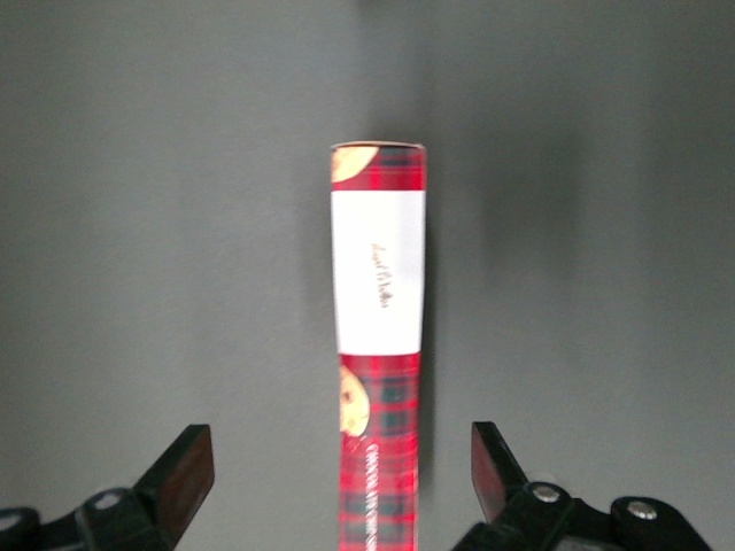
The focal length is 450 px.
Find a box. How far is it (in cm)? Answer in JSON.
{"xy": [379, 344], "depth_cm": 19.7}
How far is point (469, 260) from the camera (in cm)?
27.6
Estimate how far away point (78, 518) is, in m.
0.099
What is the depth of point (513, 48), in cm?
25.0
